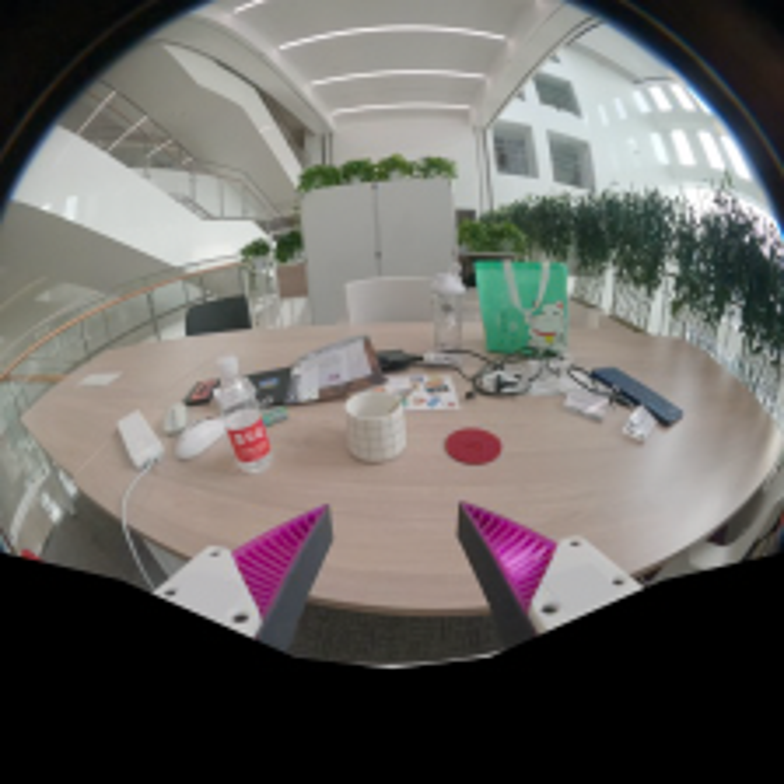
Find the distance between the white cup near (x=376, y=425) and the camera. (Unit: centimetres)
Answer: About 41.1 centimetres
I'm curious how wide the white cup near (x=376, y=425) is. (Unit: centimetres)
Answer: About 7.9 centimetres
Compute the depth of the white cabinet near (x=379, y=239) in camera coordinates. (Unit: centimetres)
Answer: About 273.2 centimetres
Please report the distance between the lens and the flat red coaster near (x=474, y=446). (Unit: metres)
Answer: About 0.460 metres
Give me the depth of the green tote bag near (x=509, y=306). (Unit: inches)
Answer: About 29.1 inches
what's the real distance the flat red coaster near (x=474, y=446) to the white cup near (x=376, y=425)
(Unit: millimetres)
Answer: About 162 millimetres
